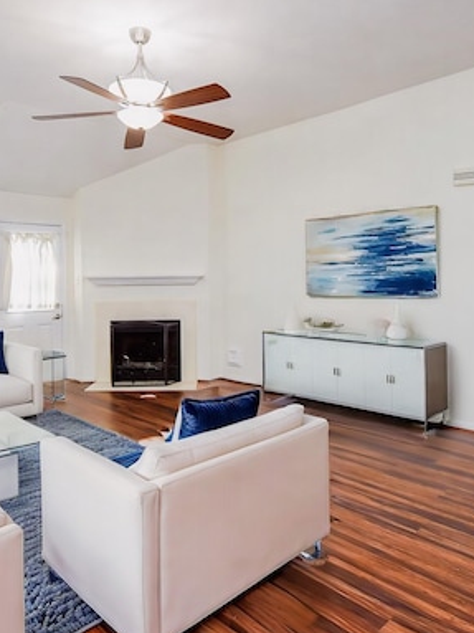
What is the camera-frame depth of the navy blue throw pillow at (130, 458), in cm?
273.8
